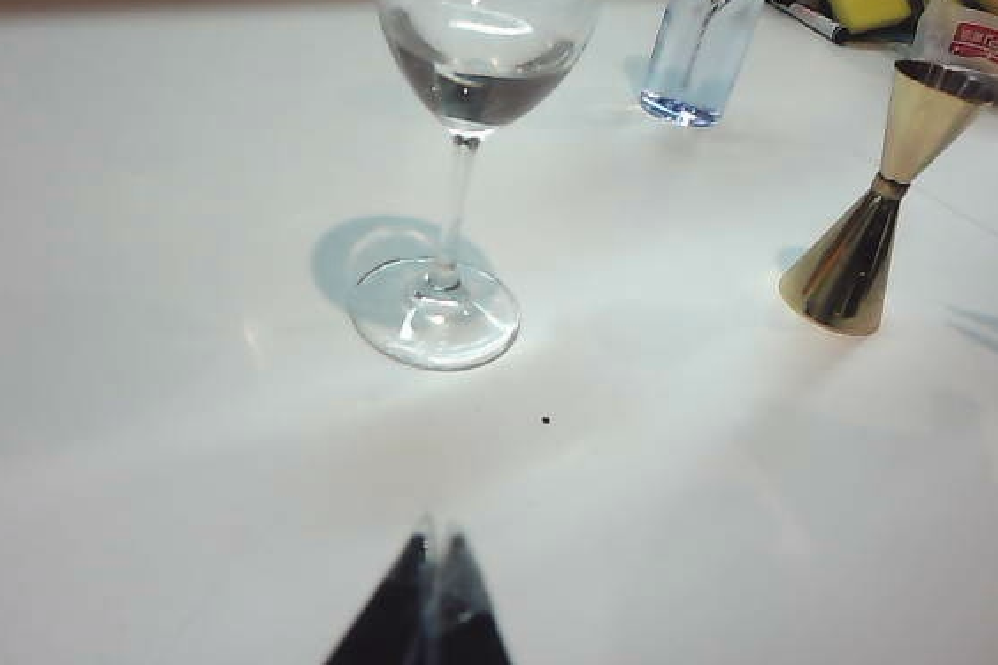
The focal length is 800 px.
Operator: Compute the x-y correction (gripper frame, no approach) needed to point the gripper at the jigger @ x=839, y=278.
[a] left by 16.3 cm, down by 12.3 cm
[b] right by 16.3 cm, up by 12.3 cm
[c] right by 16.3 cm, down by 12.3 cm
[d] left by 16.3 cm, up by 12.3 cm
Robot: [c] right by 16.3 cm, down by 12.3 cm
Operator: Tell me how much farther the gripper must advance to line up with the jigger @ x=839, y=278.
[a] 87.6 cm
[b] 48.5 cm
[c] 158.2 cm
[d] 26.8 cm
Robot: [d] 26.8 cm
